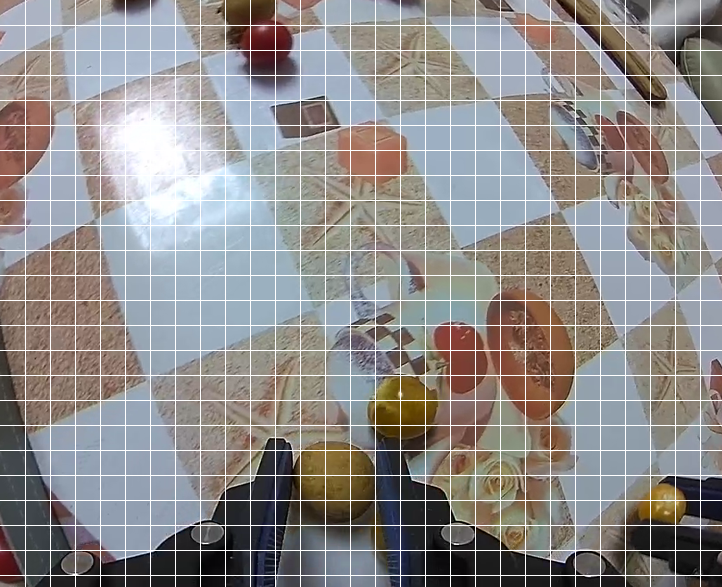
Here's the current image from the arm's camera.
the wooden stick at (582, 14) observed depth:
9.8 inches
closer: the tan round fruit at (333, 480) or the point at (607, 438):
The tan round fruit at (333, 480)
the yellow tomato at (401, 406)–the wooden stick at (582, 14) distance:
12.5 inches
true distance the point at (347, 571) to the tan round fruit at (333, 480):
1.9 inches
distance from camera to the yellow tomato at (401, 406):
5.2 inches
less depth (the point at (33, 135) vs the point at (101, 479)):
The point at (101, 479)
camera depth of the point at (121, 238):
5.6 inches
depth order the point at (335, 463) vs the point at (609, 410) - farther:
The point at (609, 410)
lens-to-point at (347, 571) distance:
5.1 inches
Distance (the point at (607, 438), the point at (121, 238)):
8.6 inches
